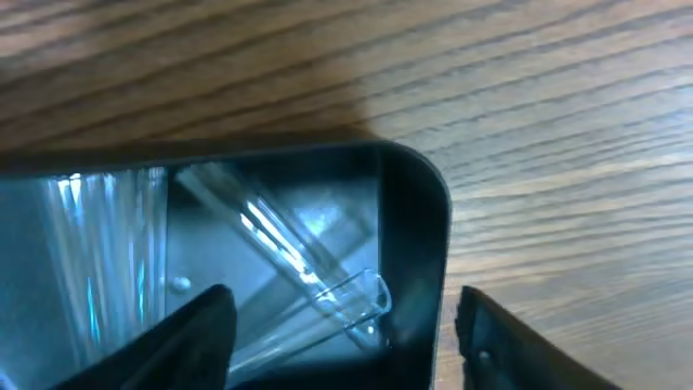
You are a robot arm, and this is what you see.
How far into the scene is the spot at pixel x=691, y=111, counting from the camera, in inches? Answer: ~5.5 inches
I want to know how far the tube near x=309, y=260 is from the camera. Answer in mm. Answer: ~140 millimeters
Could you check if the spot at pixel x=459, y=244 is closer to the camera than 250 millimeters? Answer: yes
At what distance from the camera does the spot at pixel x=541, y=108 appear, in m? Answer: ~0.130 meters
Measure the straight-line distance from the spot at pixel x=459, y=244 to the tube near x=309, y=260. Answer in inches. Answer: ~2.5 inches
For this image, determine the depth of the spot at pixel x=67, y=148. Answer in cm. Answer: ~11.2 centimeters
